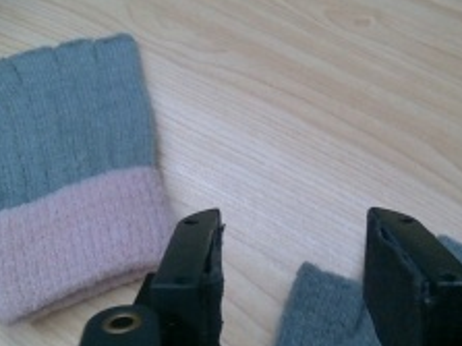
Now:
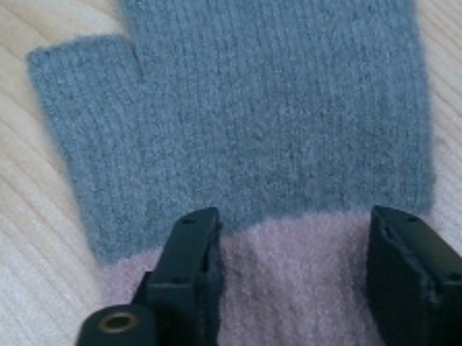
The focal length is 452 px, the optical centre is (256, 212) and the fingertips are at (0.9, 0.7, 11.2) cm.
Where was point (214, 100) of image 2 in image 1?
[35, 142]
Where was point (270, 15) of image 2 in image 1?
[64, 97]
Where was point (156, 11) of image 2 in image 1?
[1, 107]
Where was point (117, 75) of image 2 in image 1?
out of view
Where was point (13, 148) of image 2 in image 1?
out of view
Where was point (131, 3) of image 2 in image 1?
out of view
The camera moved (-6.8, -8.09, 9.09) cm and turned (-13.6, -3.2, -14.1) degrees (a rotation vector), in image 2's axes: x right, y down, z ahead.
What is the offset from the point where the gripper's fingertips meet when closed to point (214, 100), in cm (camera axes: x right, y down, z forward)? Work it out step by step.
In image 1: (35, 142)
Lens distortion: small
With the camera's turn undone = (35, 142) rotated by (13.6, 3.2, 14.1) degrees = (87, -23)
Disparity in x = 87 - 214 = -127 px
Pixels from centre = 87 - 256 = -169 px
Depth = (focal length * move right - pixels from centre * move ahead) / disparity = (452 * (-6.8) - (-169) * 9.09) / (-127) = (-3073.6 - (-1536.21)) / (-127) = -1537.39 / (-127) = 12.1 cm
Right of the camera = (x - centre x) * depth / focal length = (214 - 256) * 12.1 / 452 = -1.1 cm
Down from the camera = (y - centre y) * depth / focal length = (100 - 212) * 12.1 / 452 = -3.0 cm
From the fingertips = (right, down, depth) - fingertips = (-1.1, -3.0, 12.1) - (0.9, 0.7, 11.2) = (-2.0, -3.7, 0.9) cm
Between the fingers? no
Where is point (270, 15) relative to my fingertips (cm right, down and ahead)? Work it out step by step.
In image 1: (64, 97)
Lens distortion: small
With the camera's turn undone = (64, 97) rotated by (13.6, 3.2, 14.1) degrees = (124, -68)
Disparity in x = 124 - 270 = -146 px
Pixels from centre = 124 - 256 = -132 px
Depth = (focal length * move right - pixels from centre * move ahead) / disparity = (452 * (-6.8) - (-132) * 9.09) / (-146) = (-3073.6 - (-1199.88)) / (-146) = -1873.72 / (-146) = 12.8 cm
Right of the camera = (x - centre x) * depth / focal length = (270 - 256) * 12.8 / 452 = 0.4 cm
Down from the camera = (y - centre y) * depth / focal length = (15 - 212) * 12.8 / 452 = -5.6 cm
From the fingertips = (right, down, depth) - fingertips = (0.4, -5.6, 12.8) - (0.9, 0.7, 11.2) = (-0.5, -6.3, 1.6) cm
Between the fingers? no
